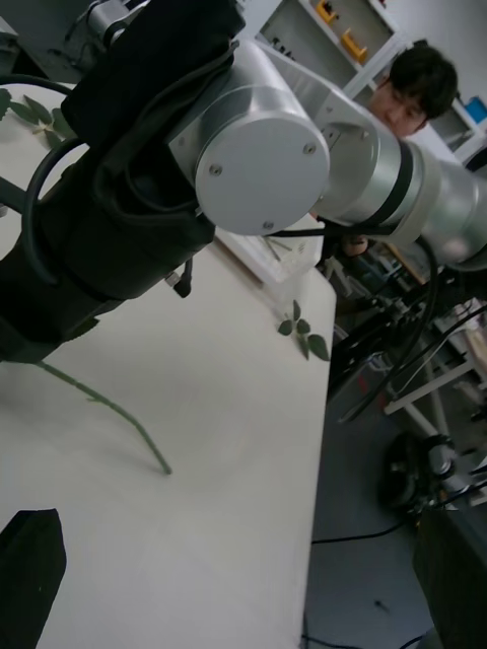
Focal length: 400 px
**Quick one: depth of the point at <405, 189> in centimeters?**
It's about 26.0 cm away.

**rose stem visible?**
Yes

